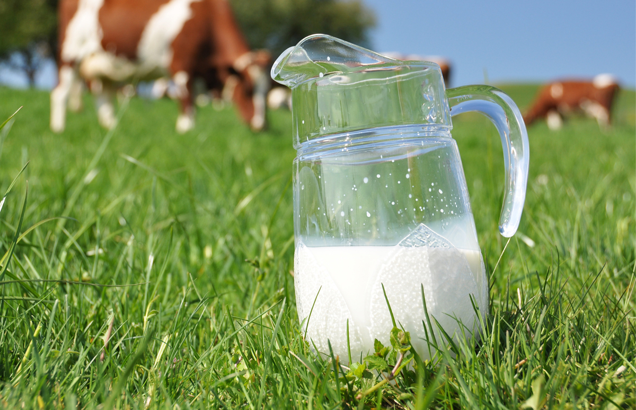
length (the pitcher handle) (centimeters) = 11.0
the pitcher handle width, estimated (centimeters) = 2.0
width across the glass pitcher (centimeters) = 16.0
